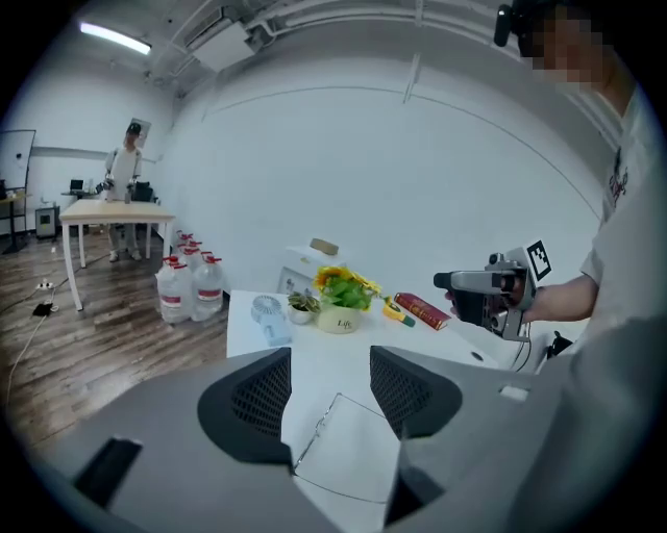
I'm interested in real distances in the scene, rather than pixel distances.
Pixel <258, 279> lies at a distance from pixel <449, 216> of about 147.9 cm.
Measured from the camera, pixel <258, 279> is 127.3 cm away.
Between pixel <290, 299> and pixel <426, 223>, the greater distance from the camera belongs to pixel <426, 223>.
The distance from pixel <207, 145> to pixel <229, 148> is 56.8 cm.
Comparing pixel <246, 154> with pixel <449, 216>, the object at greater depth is pixel <246, 154>.
